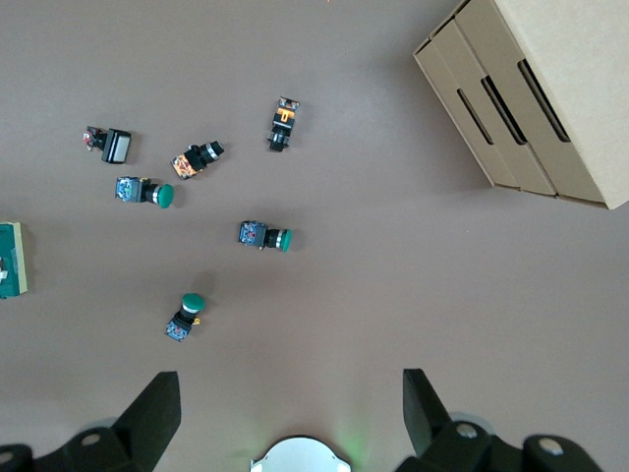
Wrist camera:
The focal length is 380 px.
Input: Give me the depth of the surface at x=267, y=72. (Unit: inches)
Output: ~22.2 inches.
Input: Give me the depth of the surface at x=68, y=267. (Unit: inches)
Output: ~24.9 inches.
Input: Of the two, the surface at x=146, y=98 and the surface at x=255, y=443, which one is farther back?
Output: The surface at x=255, y=443.
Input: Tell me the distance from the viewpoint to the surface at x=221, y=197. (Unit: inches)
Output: ~23.9 inches.
